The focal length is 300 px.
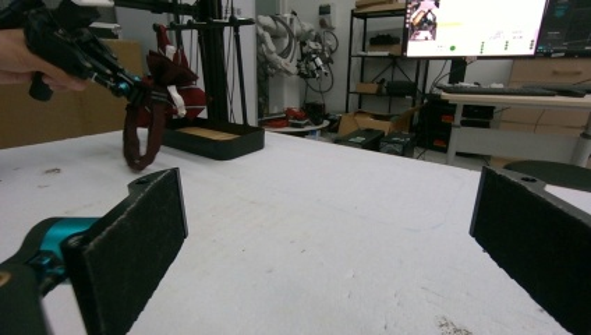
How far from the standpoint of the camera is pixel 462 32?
1479mm

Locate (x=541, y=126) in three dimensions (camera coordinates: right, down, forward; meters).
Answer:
(1.595, -0.262, 1.948)

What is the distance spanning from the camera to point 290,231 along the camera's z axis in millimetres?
255

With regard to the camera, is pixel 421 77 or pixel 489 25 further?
pixel 421 77

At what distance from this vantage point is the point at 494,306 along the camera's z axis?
0.584ft

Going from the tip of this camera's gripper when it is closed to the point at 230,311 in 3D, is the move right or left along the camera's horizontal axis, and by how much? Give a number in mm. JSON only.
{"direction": "left", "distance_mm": 46}

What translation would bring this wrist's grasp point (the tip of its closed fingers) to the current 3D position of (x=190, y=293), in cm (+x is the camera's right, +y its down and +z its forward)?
(-7.4, 7.2, 7.4)

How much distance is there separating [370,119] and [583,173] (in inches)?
65.40

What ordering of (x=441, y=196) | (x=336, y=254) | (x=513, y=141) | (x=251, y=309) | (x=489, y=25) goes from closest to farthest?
(x=251, y=309) < (x=336, y=254) < (x=441, y=196) < (x=489, y=25) < (x=513, y=141)

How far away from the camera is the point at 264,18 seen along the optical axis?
275.8 cm

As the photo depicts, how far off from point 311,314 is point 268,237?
0.274 ft

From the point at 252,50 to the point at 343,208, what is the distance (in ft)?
7.323

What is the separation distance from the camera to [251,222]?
26.8 centimetres

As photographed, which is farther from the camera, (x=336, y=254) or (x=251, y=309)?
(x=336, y=254)

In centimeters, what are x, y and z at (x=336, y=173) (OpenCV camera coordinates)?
(5.2, 0.9, 38.5)

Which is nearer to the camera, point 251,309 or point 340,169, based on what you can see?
point 251,309

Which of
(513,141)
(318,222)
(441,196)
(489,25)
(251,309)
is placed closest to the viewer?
(251,309)

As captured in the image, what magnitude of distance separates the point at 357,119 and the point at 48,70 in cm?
248.5

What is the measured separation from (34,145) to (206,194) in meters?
0.388

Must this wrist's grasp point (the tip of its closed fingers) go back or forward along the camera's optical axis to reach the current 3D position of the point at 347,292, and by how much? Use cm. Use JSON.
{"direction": "forward", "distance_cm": 7.6}

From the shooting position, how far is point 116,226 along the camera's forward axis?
0.062 metres

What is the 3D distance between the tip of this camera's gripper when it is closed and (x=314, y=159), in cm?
32.6

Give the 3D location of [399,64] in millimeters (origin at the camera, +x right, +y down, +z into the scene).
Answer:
(1050, -1030, 3057)

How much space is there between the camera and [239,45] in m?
0.474

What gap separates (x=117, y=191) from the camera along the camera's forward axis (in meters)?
0.328

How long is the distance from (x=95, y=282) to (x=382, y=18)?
347.2cm

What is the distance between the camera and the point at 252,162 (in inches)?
16.59
